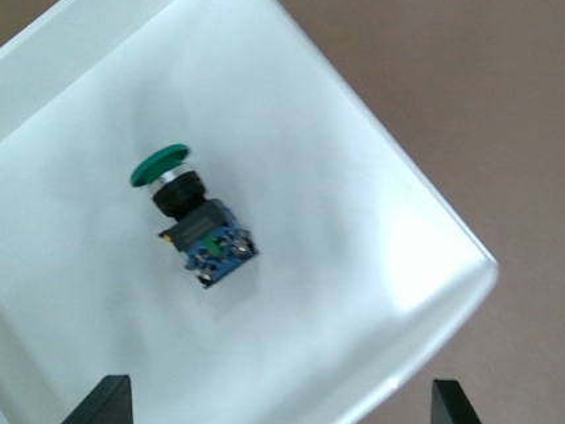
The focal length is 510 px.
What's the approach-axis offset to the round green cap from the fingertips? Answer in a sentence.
In the gripper's forward direction, the gap from the tips to the round green cap measures 5.2 in.
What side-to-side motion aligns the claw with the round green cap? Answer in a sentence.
Lining my fingers up with the round green cap takes a sideways move of 2.9 in to the left.
